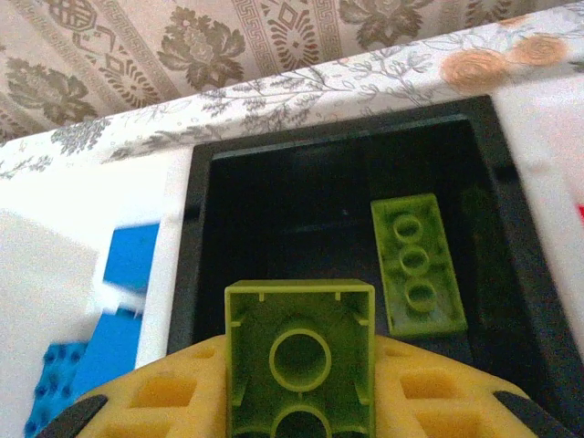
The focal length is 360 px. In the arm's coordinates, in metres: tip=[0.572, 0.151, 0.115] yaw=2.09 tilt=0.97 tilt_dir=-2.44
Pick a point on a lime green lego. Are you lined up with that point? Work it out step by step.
Lime green lego: pixel (301, 355)
Going straight down, the gripper lands at: (299, 354)
Error right in the picture ~ 0.004 m
Error up in the picture ~ -0.002 m
Picture right, in the arm's axes = (cos(yaw), sin(yaw)) = (cos(2.09), sin(2.09)) = (-0.496, 0.868)
Picture up, in the arm's axes = (-sin(yaw), cos(yaw)) = (-0.868, -0.496)
Move = error right * picture right + error up * picture up = 0.004 * (-0.496, 0.868) + (-0.002) * (-0.868, -0.496) = (0.000, 0.004) m
Target = tip + move = (0.572, 0.151) + (0.000, 0.004) = (0.572, 0.155) m
Distance to move = sqrt(0.000**2 + 0.004**2) = 0.004 m
Lined up (within 0.02 m)? 0.004 < 0.02, so yes
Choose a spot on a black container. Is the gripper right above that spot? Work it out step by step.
Black container: pixel (278, 201)
Going straight down, the gripper lands at: (299, 354)
Error right in the picture ~ -0.022 m
Error up in the picture ~ 0.080 m
Picture right, in the arm's axes = (cos(yaw), sin(yaw)) = (cos(2.09), sin(2.09)) = (-0.496, 0.868)
Picture up, in the arm's axes = (-sin(yaw), cos(yaw)) = (-0.868, -0.496)
Move = error right * picture right + error up * picture up = -0.022 * (-0.496, 0.868) + 0.080 * (-0.868, -0.496) = (-0.059, -0.059) m
Target = tip + move = (0.572, 0.151) + (-0.059, -0.059) = (0.513, 0.092) m
Distance to move = sqrt((-0.059)**2 + (-0.059)**2) = 0.083 m
Lined up (within 0.02 m)? 0.083 >= 0.02, so no
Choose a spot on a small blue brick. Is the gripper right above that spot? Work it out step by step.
Small blue brick: pixel (129, 265)
Going straight down, the gripper lands at: (299, 354)
Error right in the picture ~ -0.107 m
Error up in the picture ~ 0.057 m
Picture right, in the arm's axes = (cos(yaw), sin(yaw)) = (cos(2.09), sin(2.09)) = (-0.496, 0.868)
Picture up, in the arm's axes = (-sin(yaw), cos(yaw)) = (-0.868, -0.496)
Move = error right * picture right + error up * picture up = -0.107 * (-0.496, 0.868) + 0.057 * (-0.868, -0.496) = (0.004, -0.121) m
Target = tip + move = (0.572, 0.151) + (0.004, -0.121) = (0.576, 0.030) m
Distance to move = sqrt(0.004**2 + (-0.121)**2) = 0.121 m
Lined up (within 0.02 m)? 0.121 >= 0.02, so no
